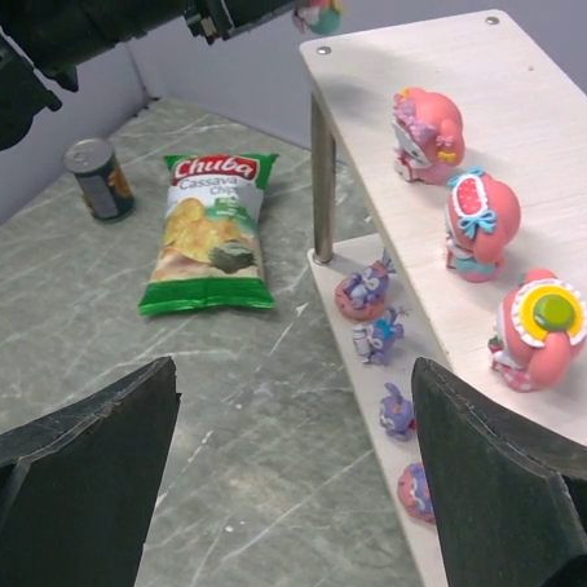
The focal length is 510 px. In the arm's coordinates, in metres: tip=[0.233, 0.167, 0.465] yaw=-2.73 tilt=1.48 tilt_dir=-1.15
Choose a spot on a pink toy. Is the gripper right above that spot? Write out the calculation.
Pink toy: pixel (428, 149)
Spot straight below the gripper: (326, 577)
Gap right in the picture ≈ 0.073 m
Gap up in the picture ≈ 0.186 m
Picture right, in the arm's axes = (cos(yaw), sin(yaw)) = (cos(-2.73), sin(-2.73)) = (-0.916, -0.400)
Picture up, in the arm's axes = (-sin(yaw), cos(yaw)) = (0.400, -0.916)
Move = gap right × picture right + gap up × picture up = 0.073 × (-0.916, -0.400) + 0.186 × (0.400, -0.916) = (0.008, -0.200) m
Target = tip + move = (0.233, 0.167) + (0.008, -0.200) = (0.241, -0.033) m
Distance to move = √(0.008² + (-0.200)²) = 0.200 m
Lined up (within 0.02 m)? 0.200 ≥ 0.02, so no
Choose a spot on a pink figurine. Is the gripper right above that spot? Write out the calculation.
Pink figurine: pixel (484, 216)
Spot straight below the gripper: (326, 577)
Gap right in the picture ≈ 0.090 m
Gap up in the picture ≈ 0.117 m
Picture right, in the arm's axes = (cos(yaw), sin(yaw)) = (cos(-2.73), sin(-2.73)) = (-0.916, -0.400)
Picture up, in the arm's axes = (-sin(yaw), cos(yaw)) = (0.400, -0.916)
Move = gap right × picture right + gap up × picture up = 0.090 × (-0.916, -0.400) + 0.117 × (0.400, -0.916) = (-0.036, -0.143) m
Target = tip + move = (0.233, 0.167) + (-0.036, -0.143) = (0.197, 0.024) m
Distance to move = √((-0.036)² + (-0.143)²) = 0.147 m
Lined up (within 0.02 m)? 0.147 ≥ 0.02, so no
